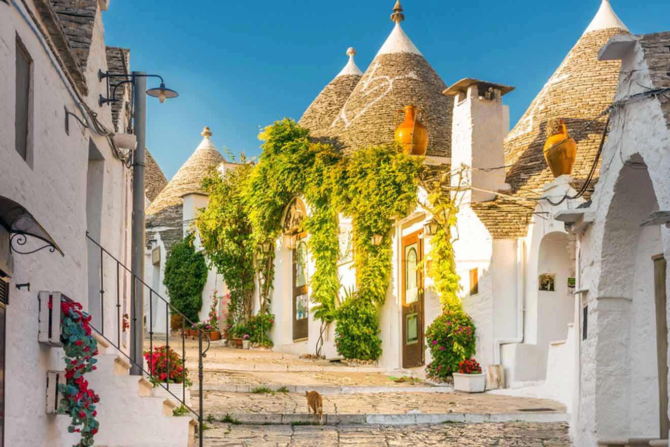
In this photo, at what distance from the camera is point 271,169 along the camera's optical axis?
21047 millimetres

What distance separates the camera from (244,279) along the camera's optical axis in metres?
22.8

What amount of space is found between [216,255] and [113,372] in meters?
14.3

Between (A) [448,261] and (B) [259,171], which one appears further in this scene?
(B) [259,171]

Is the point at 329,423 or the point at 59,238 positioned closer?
the point at 59,238

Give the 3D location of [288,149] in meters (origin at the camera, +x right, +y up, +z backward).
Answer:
(-1.02, 1.62, -20.50)

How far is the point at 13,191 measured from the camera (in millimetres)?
6418

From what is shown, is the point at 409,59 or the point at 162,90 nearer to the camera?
the point at 162,90

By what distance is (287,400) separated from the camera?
1212cm

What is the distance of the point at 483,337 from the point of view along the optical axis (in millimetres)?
14625

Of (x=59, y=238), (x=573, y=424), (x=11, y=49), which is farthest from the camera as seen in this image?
(x=573, y=424)

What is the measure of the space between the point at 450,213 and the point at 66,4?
742cm

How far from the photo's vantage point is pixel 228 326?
75.5 feet

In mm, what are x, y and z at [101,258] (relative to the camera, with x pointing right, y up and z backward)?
(-2565, -387, -10258)

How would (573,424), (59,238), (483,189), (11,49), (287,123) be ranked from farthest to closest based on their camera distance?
1. (287,123)
2. (483,189)
3. (573,424)
4. (59,238)
5. (11,49)

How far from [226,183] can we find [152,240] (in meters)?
6.55

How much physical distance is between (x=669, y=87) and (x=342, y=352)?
11229 millimetres

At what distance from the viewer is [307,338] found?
795 inches

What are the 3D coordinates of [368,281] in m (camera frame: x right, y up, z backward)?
(0.62, -1.07, -17.20)

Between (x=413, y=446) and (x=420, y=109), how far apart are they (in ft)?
38.5

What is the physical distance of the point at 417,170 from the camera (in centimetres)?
1666

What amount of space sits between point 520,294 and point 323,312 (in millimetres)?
4962

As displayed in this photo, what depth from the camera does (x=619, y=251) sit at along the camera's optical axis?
27.0ft
